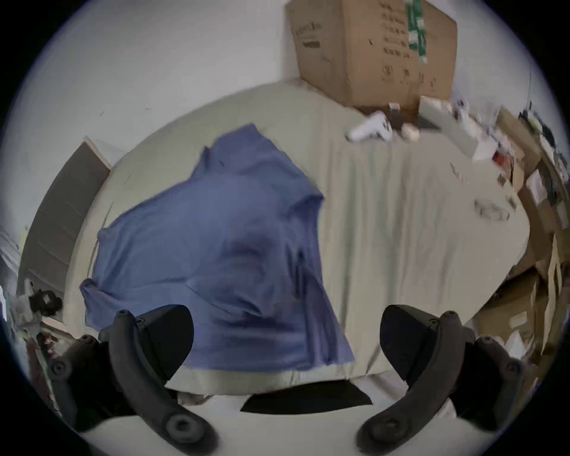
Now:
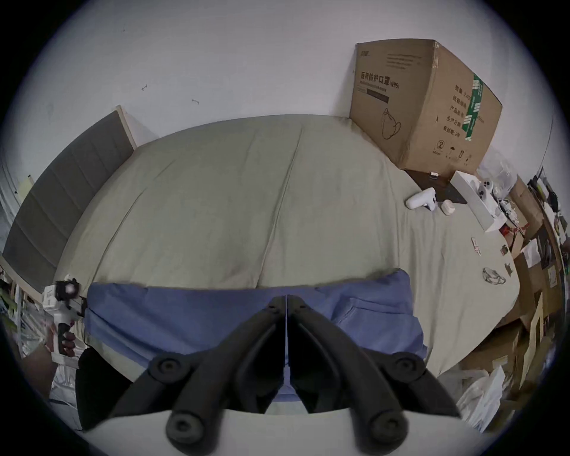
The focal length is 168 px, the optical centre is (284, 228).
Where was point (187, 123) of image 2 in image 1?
[148, 129]
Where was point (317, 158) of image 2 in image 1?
[250, 122]
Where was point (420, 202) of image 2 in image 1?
[367, 131]
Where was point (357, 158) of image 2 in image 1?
[294, 108]
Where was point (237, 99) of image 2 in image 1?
[185, 93]
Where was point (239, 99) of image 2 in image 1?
[187, 93]
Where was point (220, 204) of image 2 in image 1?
[161, 190]
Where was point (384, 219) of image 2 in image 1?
[313, 157]
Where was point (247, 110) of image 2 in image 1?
[198, 100]
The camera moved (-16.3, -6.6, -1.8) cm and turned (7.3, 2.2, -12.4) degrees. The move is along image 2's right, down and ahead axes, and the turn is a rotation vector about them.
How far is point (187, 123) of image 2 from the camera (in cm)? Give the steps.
In image 1: (148, 129)
Lens distortion: too large to triangulate
Estimated depth ≈ 83.1 cm
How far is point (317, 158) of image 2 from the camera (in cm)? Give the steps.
In image 1: (250, 122)
Lens distortion: too large to triangulate
Estimated depth ≈ 50.4 cm
